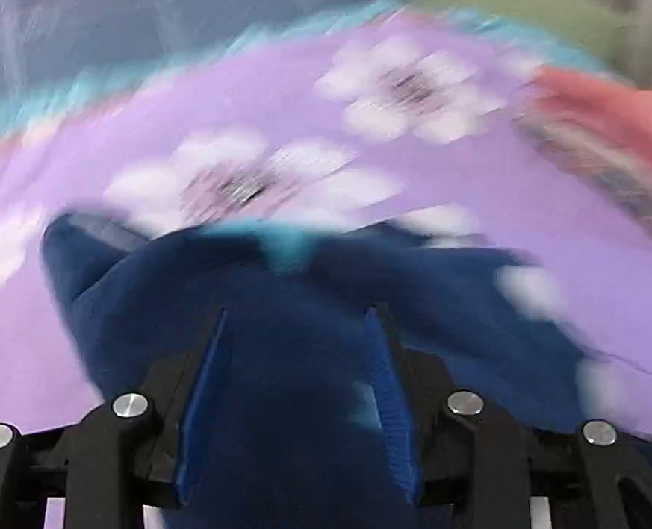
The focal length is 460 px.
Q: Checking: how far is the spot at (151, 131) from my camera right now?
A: 0.469 m.
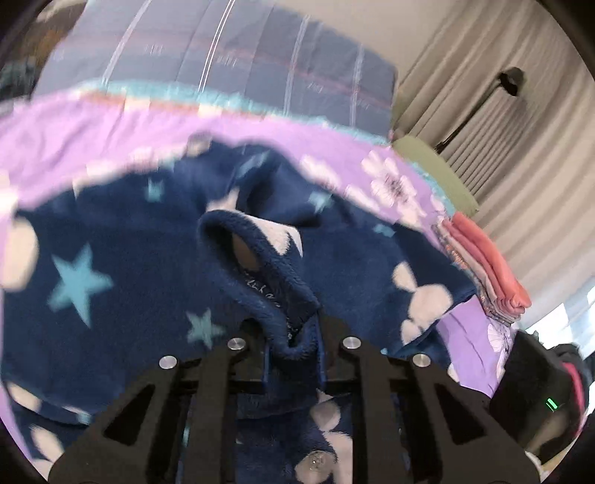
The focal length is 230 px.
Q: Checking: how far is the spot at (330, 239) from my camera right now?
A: 0.232 m.
